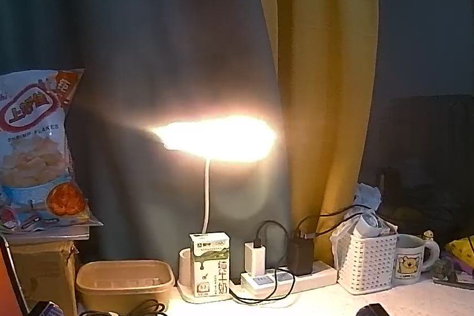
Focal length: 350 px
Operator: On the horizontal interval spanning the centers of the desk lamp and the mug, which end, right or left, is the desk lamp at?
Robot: left
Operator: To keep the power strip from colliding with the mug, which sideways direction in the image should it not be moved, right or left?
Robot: right
